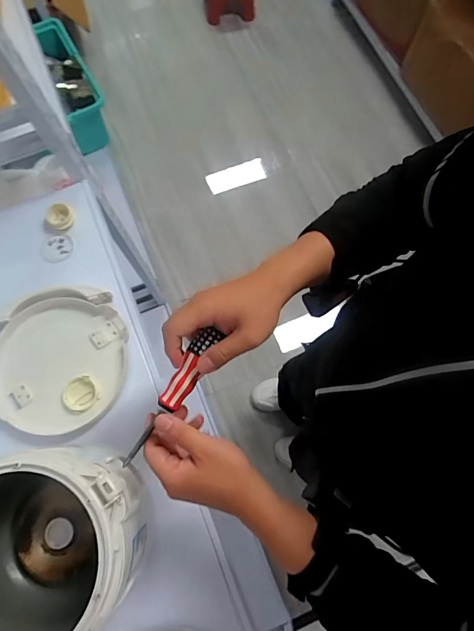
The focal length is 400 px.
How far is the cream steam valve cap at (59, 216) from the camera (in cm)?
68.1
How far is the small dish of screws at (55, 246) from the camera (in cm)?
68.0
